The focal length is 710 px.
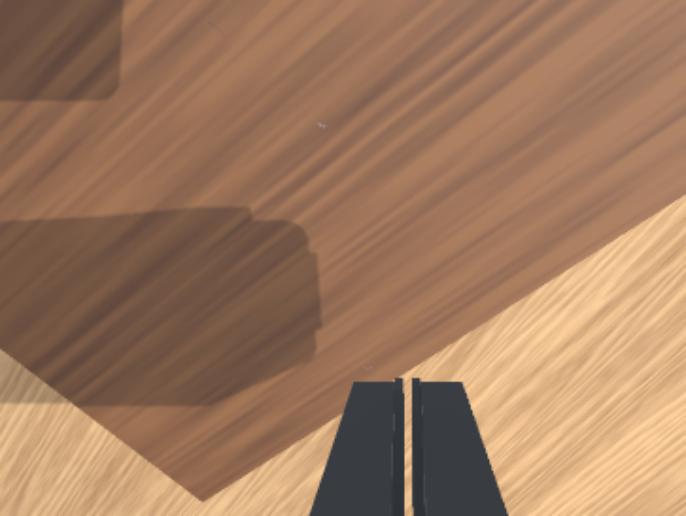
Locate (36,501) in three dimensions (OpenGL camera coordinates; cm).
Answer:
(-11.5, -9.3, -27.8)

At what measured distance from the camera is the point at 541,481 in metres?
0.255

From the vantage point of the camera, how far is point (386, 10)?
0.588 feet

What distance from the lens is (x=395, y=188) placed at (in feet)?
0.662

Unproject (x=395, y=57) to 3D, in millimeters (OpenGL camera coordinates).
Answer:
(14, 52, -185)

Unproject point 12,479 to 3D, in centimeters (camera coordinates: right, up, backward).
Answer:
(-12.2, -8.2, -27.3)

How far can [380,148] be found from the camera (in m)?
0.197

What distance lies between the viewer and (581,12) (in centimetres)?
17.5

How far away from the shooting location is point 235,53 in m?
0.188

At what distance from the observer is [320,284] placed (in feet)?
0.719

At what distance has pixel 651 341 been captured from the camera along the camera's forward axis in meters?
0.222

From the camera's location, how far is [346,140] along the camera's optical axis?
0.644 feet
